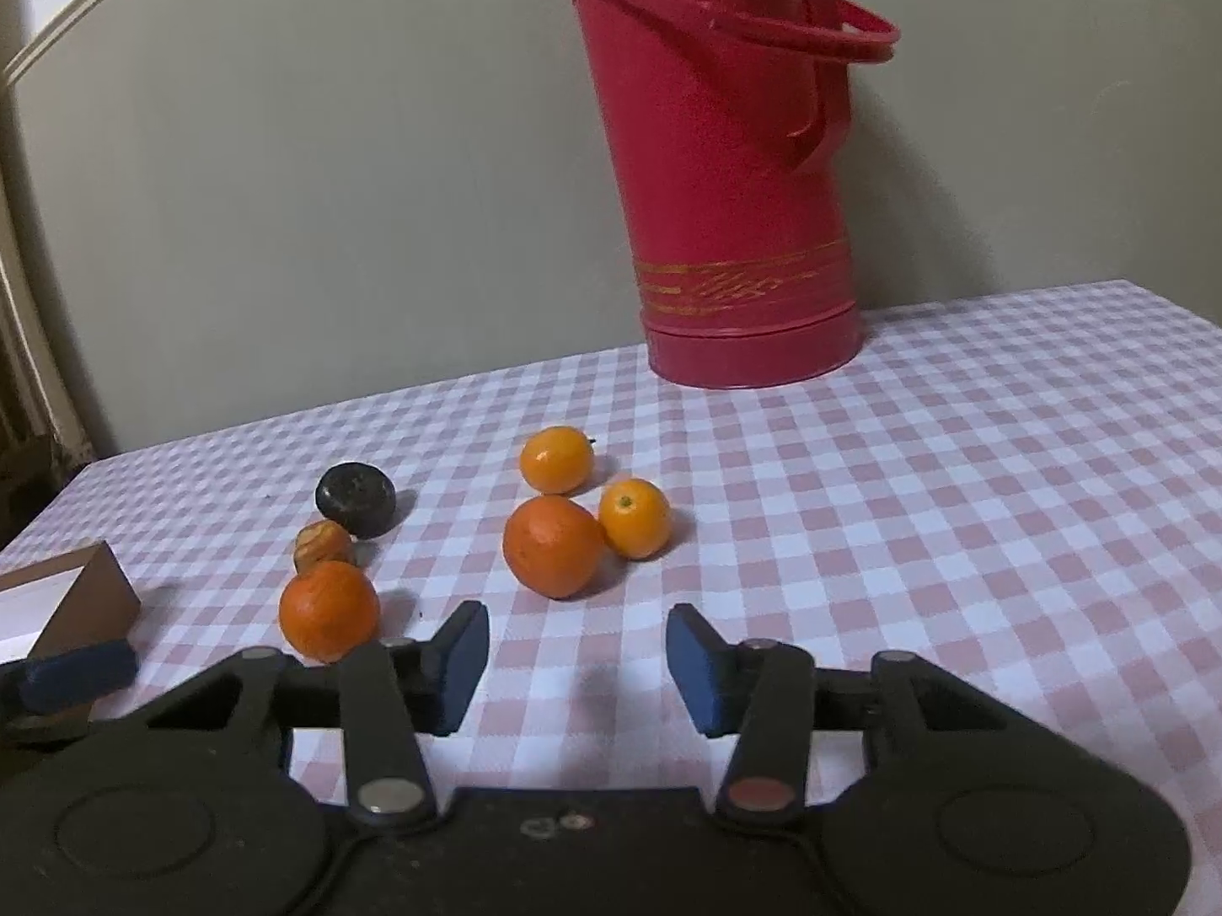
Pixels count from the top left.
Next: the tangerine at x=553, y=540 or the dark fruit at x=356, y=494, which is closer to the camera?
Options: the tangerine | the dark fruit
the tangerine
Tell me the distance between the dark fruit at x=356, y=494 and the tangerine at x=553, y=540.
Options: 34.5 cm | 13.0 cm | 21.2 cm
13.0 cm
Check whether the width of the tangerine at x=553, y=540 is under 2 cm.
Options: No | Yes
No
